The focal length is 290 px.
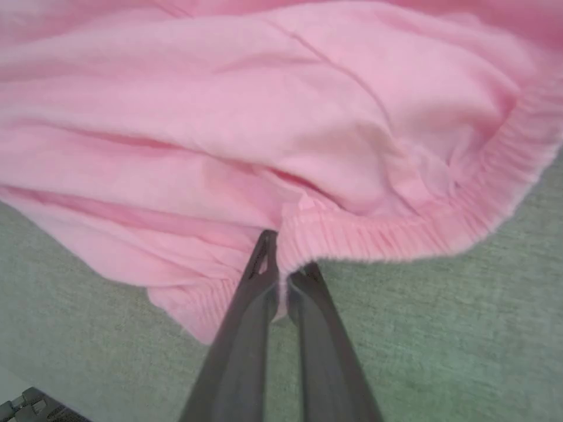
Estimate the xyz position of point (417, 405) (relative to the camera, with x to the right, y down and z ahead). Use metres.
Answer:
(0.042, 0.060, 0.089)

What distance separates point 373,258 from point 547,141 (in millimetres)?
57

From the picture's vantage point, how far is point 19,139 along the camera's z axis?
5.14 inches

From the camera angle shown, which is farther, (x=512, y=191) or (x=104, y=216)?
(x=104, y=216)

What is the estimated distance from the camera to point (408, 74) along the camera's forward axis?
0.086m

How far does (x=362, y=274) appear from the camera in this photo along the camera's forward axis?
9.6 cm

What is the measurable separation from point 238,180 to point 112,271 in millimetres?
69

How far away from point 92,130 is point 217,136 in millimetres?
62

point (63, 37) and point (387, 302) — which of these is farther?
point (63, 37)

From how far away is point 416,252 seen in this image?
0.089 m

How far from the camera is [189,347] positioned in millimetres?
112

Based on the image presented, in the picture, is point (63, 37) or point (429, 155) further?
point (63, 37)

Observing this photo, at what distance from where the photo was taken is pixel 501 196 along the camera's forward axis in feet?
0.277

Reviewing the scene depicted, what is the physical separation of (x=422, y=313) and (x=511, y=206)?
41 millimetres

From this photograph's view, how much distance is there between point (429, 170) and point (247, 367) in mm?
75

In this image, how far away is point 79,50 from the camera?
116 mm

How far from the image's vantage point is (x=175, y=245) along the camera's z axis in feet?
0.371

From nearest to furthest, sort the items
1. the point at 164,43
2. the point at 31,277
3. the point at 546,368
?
1. the point at 546,368
2. the point at 164,43
3. the point at 31,277

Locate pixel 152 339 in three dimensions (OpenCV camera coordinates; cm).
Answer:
(-5.3, 5.3, 11.6)

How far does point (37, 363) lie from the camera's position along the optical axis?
0.448 feet

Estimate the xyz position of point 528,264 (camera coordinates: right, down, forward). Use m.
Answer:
(0.072, 0.016, 0.085)

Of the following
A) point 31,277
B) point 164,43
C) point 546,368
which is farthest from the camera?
point 31,277
